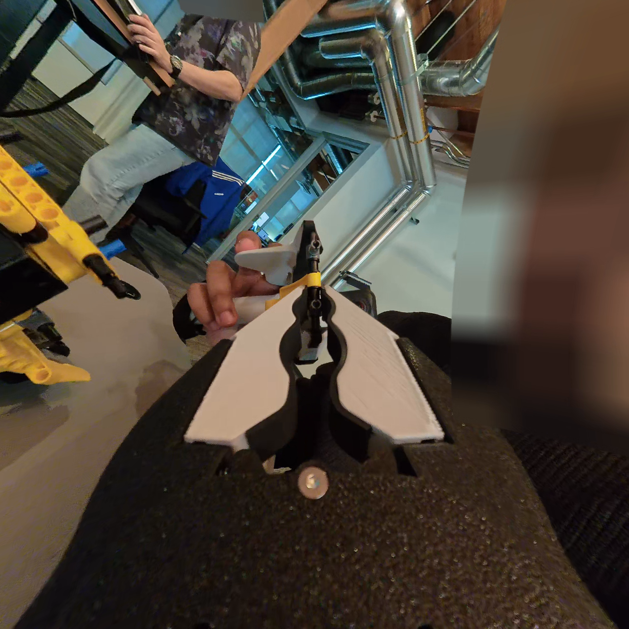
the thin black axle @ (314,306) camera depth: 14 centimeters.
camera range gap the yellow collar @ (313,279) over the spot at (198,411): 7 centimeters.
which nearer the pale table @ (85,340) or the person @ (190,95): The pale table.
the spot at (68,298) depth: 23 centimeters.
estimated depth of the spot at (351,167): 294 centimeters.
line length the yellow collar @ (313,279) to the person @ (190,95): 155 centimeters.
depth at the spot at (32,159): 210 centimeters.
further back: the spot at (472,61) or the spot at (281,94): The spot at (281,94).
